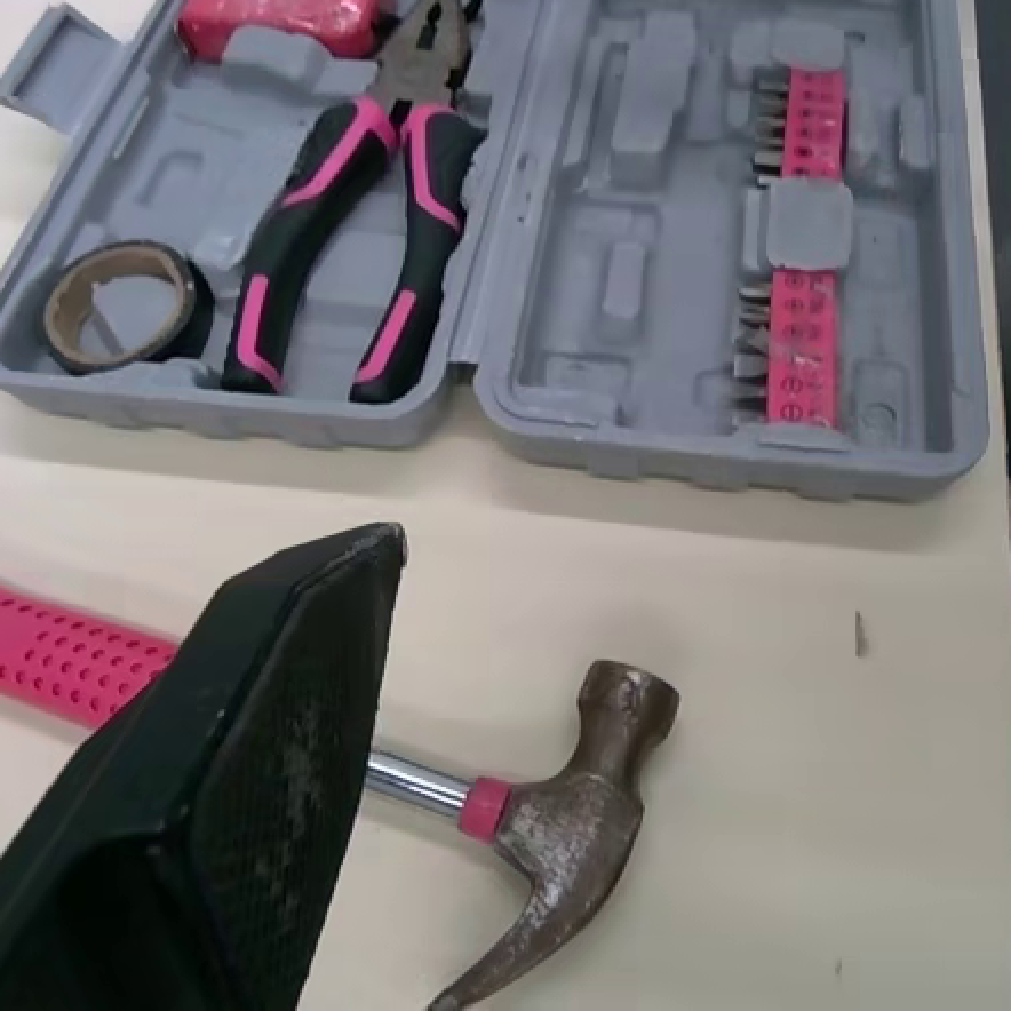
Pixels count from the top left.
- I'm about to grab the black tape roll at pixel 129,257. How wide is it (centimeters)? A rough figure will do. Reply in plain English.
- The true width of the black tape roll at pixel 129,257 is 4 centimeters.
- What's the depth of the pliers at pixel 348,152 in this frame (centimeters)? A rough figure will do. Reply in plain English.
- The range from the camera to the pliers at pixel 348,152 is 24 centimeters.
